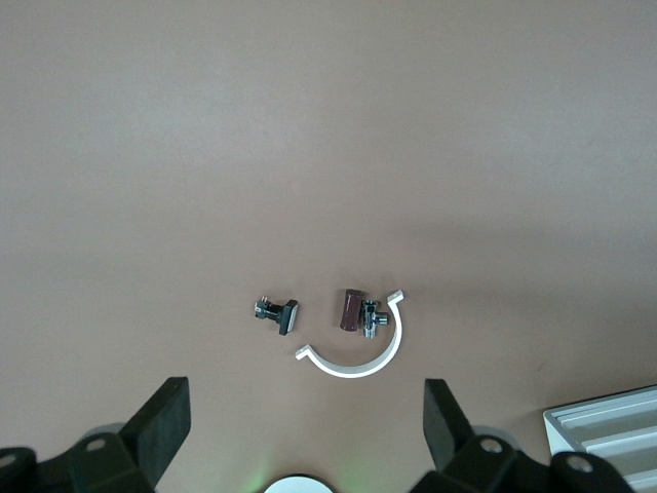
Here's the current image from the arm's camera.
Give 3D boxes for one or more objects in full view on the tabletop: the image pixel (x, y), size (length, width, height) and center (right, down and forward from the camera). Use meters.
1. metal pipe fitting: [372, 318]; [0.059, 0.037, 0.019]; [0.073, 0.115, 0.634] m
2. white curved plastic handle: [383, 359]; [0.195, 0.098, 0.022]; [0.053, 0.159, 0.642] m

